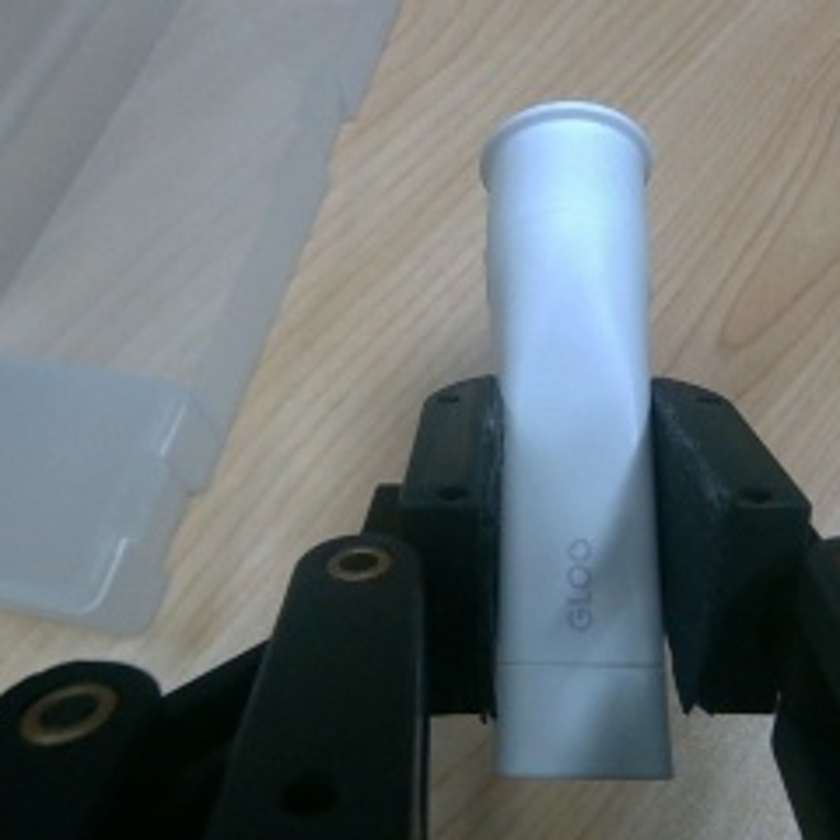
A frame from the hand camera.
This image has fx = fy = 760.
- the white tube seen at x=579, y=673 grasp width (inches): 0.7
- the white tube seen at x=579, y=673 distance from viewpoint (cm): 8.6
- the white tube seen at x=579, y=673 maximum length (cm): 8.9
